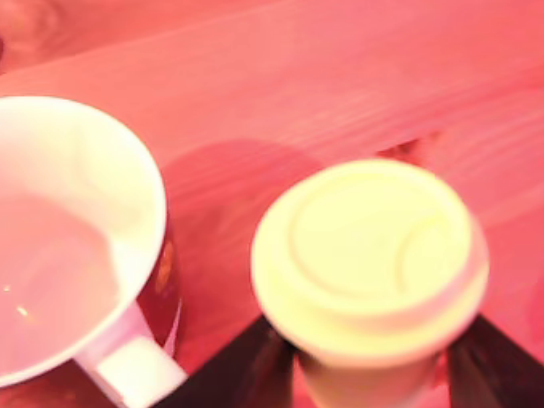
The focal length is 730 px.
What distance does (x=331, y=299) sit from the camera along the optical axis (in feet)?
0.306

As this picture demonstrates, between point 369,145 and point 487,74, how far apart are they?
0.063 meters

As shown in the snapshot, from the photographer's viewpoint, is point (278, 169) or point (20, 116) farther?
point (278, 169)

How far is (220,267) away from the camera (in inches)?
10.50

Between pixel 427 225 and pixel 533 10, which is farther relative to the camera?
pixel 533 10

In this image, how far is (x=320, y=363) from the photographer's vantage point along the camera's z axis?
0.104 metres

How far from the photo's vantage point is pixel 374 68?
306mm

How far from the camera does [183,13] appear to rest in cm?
32.4

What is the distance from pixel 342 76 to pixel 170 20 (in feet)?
0.267

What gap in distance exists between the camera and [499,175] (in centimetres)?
27.9

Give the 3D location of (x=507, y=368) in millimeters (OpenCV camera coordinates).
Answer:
(33, 23, 101)

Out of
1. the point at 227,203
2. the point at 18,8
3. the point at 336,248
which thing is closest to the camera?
the point at 336,248

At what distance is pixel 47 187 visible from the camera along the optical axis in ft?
0.732

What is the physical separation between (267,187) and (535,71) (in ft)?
0.414

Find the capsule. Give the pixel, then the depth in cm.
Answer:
(371,261), 9.6 cm

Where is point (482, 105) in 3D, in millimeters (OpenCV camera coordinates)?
(87, -41, 295)

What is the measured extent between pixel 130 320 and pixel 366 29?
191mm

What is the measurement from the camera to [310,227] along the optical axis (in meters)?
0.102
